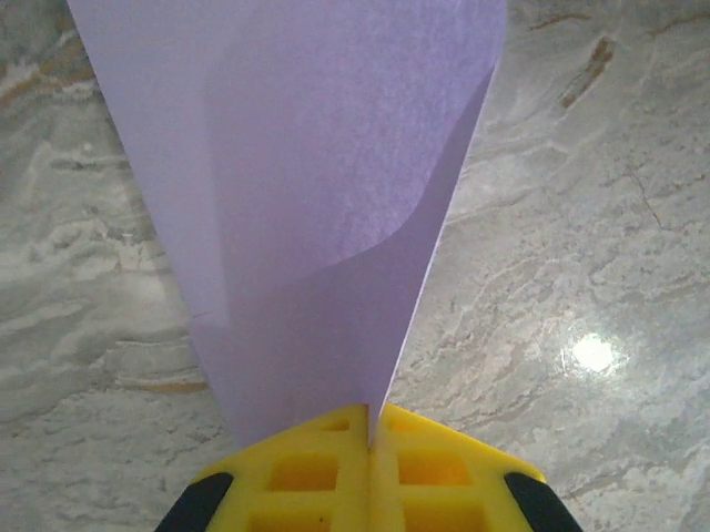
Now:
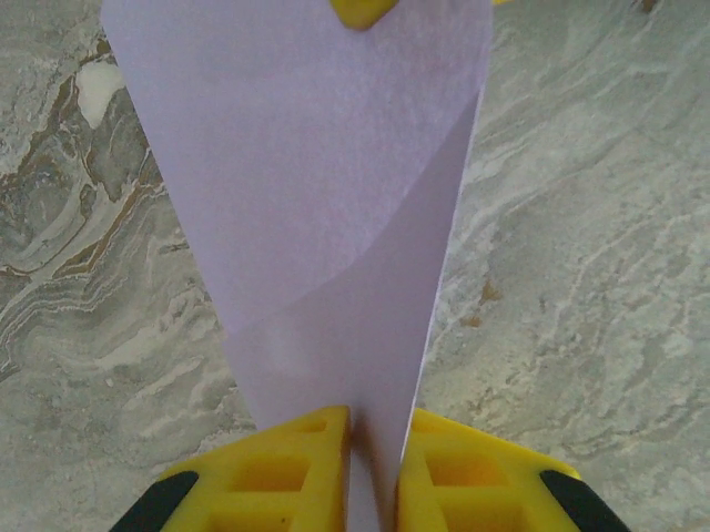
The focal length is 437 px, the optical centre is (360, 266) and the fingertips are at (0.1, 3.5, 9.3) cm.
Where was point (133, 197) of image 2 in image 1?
[25, 86]
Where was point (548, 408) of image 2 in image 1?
[438, 391]
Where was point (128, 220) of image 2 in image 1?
[8, 112]
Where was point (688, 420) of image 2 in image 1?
[527, 407]
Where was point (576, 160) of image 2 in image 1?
[500, 197]
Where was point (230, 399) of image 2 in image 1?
[115, 355]
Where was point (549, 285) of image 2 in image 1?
[460, 291]
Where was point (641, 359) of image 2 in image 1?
[509, 359]
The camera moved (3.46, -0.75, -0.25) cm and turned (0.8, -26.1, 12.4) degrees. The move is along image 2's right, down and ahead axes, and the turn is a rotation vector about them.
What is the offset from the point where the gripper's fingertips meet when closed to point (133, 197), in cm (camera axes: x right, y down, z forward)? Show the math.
Match in image 1: (25, 86)
Lens distortion: small
With the camera's turn undone = (25, 86) rotated by (-0.8, 26.1, -12.4) degrees = (250, 170)
Disparity in x = 250 - 133 = 117 px
Pixels from centre = 250 - 360 = -110 px
Depth = (focal length * move right - pixels from centre * move ahead) / disparity = (437 * 3.46 - (-110) * (-0.25)) / 117 = (1512.02 - 27.5) / 117 = 1484.52 / 117 = 12.7 cm
Right of the camera = (x - centre x) * depth / focal length = (133 - 360) * 12.7 / 437 = -6.6 cm
Down from the camera = (y - centre y) * depth / focal length = (197 - 266) * 12.7 / 437 = -2.0 cm
Offset = (right, down, depth) - fingertips = (-6.6, -2.0, 12.7) - (0.1, 3.5, 9.3) = (-6.7, -5.5, 3.4) cm
Would the fingertips close on that exact spot? no
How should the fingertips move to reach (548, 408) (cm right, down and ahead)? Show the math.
Match in image 1: (438, 391)
Lens distortion: small
With the camera's turn undone = (438, 391) rotated by (-0.8, 26.1, -12.4) degrees = (715, 379)
Disparity in x = 715 - 548 = 167 px
Pixels from centre = 715 - 360 = 355 px
Depth = (focal length * move right - pixels from centre * move ahead) / disparity = (437 * 3.46 - 355 * (-0.25)) / 167 = (1512.02 - (-88.75)) / 167 = 1600.77 / 167 = 9.6 cm
Right of the camera = (x - centre x) * depth / focal length = (548 - 360) * 9.6 / 437 = 4.1 cm
Down from the camera = (y - centre y) * depth / focal length = (408 - 266) * 9.6 / 437 = 3.1 cm
Offset = (right, down, depth) - fingertips = (4.1, 3.1, 9.6) - (0.1, 3.5, 9.3) = (4.0, -0.4, 0.3) cm
Would the fingertips close on that exact spot? maybe
